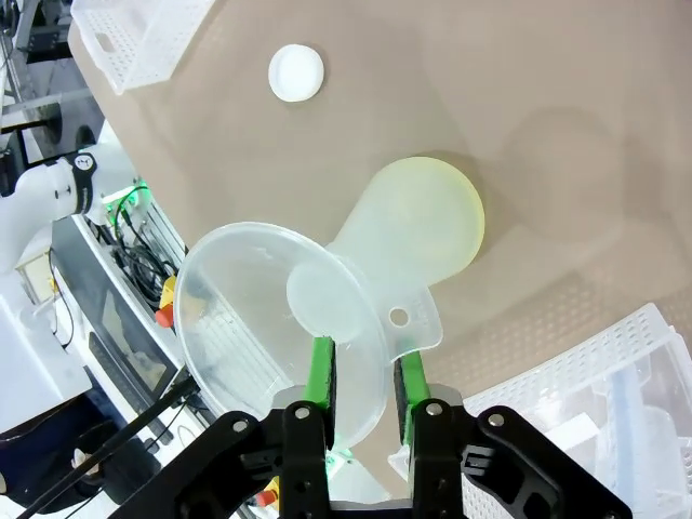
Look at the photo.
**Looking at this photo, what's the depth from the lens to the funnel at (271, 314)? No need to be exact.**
Close to 17 cm.

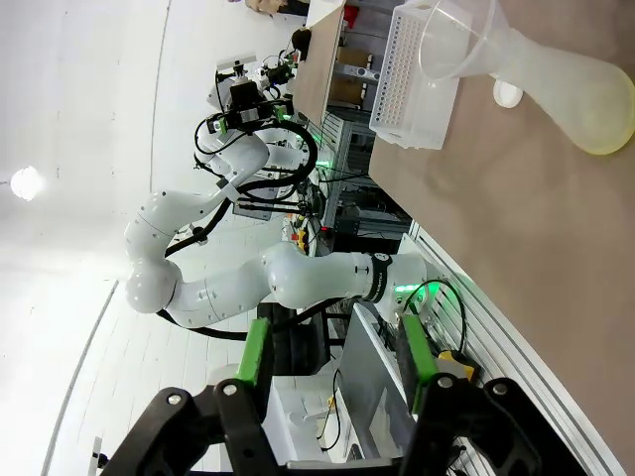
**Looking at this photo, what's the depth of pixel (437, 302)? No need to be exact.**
Close to 83 cm.

